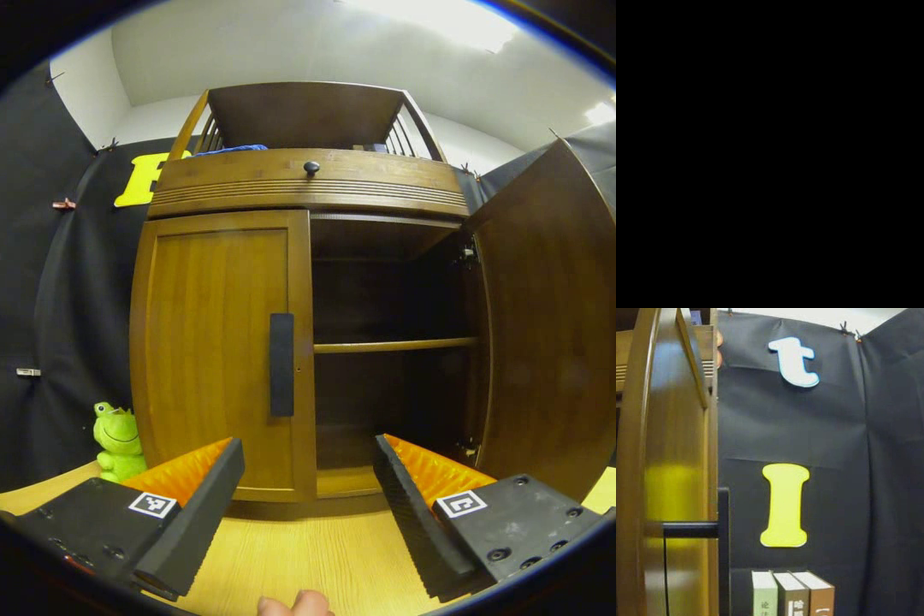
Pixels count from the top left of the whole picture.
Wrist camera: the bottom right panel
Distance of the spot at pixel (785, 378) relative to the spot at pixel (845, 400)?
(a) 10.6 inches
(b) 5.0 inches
a
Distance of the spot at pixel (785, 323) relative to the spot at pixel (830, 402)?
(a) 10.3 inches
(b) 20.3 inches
b
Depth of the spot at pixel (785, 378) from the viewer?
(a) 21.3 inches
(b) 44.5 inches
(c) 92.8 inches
b
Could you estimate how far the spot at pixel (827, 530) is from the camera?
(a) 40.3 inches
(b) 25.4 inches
a
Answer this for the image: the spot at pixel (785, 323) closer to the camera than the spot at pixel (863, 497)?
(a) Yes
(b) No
b
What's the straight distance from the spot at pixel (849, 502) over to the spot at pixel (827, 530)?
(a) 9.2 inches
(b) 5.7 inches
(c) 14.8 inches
b
